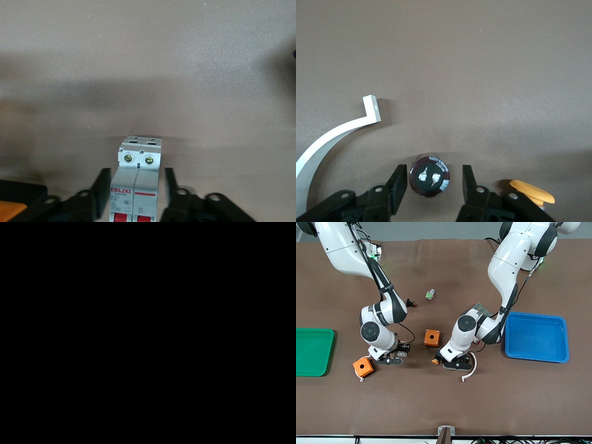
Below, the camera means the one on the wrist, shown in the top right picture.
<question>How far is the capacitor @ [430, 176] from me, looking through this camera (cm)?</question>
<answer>Its depth is about 13.3cm.</answer>
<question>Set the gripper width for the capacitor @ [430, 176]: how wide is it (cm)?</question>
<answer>Best guess: 3.0cm.</answer>
